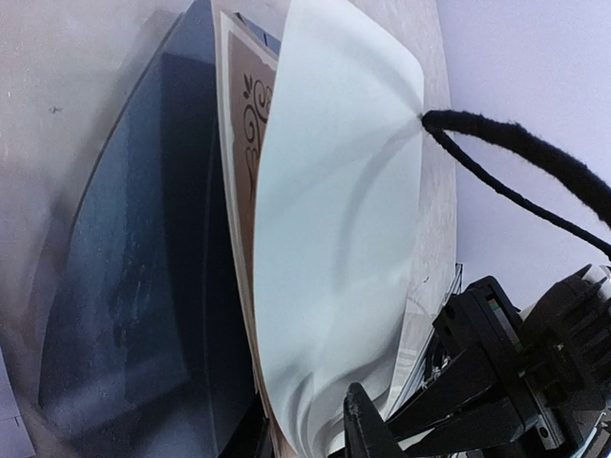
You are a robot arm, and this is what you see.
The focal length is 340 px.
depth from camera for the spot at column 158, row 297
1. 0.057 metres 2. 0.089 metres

2

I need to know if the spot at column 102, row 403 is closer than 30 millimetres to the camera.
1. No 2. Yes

1

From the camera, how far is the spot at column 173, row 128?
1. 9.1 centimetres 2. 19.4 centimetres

1

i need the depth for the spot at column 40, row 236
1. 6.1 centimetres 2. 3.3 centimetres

1

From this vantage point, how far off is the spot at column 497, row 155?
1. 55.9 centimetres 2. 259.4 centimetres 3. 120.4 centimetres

1

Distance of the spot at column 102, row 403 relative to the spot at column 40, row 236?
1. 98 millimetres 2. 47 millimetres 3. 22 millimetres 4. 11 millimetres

2

